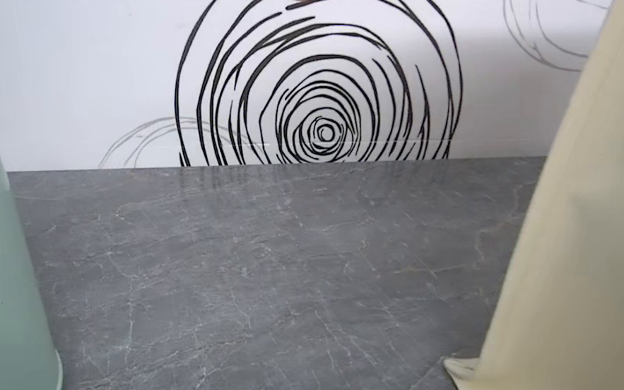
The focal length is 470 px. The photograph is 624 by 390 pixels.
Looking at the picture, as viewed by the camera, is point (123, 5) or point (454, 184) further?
point (454, 184)

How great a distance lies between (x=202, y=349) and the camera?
0.959 ft

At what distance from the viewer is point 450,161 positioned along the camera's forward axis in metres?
0.539

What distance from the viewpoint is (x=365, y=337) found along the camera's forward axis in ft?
1.038

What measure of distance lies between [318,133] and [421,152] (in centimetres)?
12.3

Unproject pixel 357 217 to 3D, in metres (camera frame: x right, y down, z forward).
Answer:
(0.037, 0.018, 0.433)

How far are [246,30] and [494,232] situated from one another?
292 millimetres

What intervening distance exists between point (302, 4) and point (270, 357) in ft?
1.086

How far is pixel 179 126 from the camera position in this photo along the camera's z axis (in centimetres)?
50.3

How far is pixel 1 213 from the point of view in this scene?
7.17 inches

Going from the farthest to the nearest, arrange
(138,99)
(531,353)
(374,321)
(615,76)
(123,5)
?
(138,99) > (123,5) > (374,321) > (531,353) > (615,76)

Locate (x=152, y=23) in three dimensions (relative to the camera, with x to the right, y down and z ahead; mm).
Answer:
(-162, -162, 456)

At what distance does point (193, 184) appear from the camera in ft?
1.503

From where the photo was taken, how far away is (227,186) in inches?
18.08

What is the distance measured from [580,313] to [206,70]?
0.386m

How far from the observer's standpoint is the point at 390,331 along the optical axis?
32.4 cm

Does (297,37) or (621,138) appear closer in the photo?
(621,138)

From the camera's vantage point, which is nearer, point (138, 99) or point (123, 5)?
point (123, 5)

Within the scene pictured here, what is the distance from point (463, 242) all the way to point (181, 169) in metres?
0.275

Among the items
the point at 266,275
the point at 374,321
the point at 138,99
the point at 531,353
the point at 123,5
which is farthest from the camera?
the point at 138,99

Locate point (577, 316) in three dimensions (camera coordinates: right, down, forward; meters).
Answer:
(0.113, 0.049, 0.227)

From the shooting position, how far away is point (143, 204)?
1.385 ft
